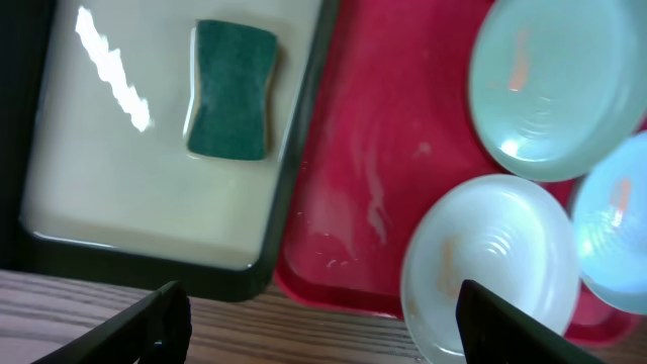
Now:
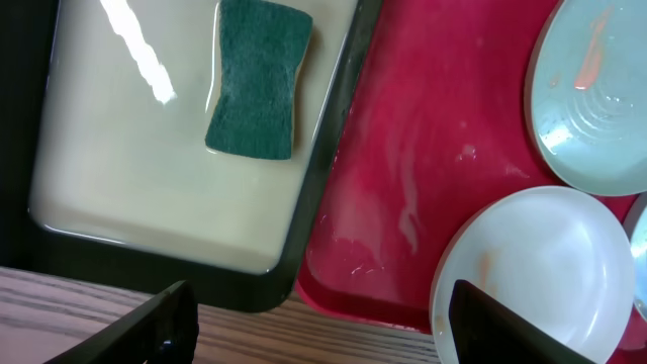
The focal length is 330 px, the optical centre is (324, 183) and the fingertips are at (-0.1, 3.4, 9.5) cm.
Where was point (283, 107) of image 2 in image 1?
[256, 114]
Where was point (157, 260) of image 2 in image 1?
[144, 260]
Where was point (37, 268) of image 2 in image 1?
[28, 269]
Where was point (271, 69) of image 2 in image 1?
[243, 81]
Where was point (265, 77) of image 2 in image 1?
[239, 89]
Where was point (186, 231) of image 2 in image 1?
[171, 232]
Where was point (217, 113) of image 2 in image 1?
[197, 121]
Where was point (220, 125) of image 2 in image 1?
[200, 132]
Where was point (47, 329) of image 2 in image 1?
[35, 337]
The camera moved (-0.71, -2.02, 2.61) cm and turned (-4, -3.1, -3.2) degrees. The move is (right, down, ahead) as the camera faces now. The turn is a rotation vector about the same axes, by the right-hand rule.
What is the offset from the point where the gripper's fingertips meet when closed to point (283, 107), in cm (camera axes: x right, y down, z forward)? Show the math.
In image 1: (256, 114)
Lens distortion: small
With the camera's turn undone = (256, 114) rotated by (4, 3.1, 3.2) degrees = (278, 87)
Shift in y = 87 - 107 = -20 px
Pixels from centre = 87 - 183 = -96 px
Depth = (focal length * move down - pixels from centre * move ahead) / shift = (330 * (-2.02) - (-96) * 2.61) / (-20) = (-666.6 - (-250.56)) / (-20) = -416.04 / (-20) = 20.8 cm
Right of the camera = (x - centre x) * depth / focal length = (283 - 324) * 20.8 / 330 = -2.6 cm
Down from the camera = (y - centre y) * depth / focal length = (107 - 183) * 20.8 / 330 = -4.8 cm
Offset = (right, down, depth) - fingertips = (-2.6, -4.8, 20.8) - (-0.1, 3.4, 9.5) = (-2.5, -8.2, 11.3) cm
Would closing now pinch that exact spot? no
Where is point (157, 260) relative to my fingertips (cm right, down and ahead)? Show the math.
In image 1: (144, 260)
Lens distortion: small
With the camera's turn undone = (144, 260) rotated by (4, 3.1, 3.2) degrees = (165, 225)
Shift in y = 225 - 260 = -35 px
Pixels from centre = 225 - 183 = 42 px
Depth = (focal length * move down - pixels from centre * move ahead) / shift = (330 * (-2.02) - 42 * 2.61) / (-35) = (-666.6 - 109.62) / (-35) = -776.22 / (-35) = 22.2 cm
Right of the camera ~ -11.4 cm
Down from the camera ~ 5.3 cm
Offset = (right, down, depth) - fingertips = (-11.4, 5.3, 22.2) - (-0.1, 3.4, 9.5) = (-11.3, 1.9, 12.7) cm
Would closing now pinch that exact spot? no
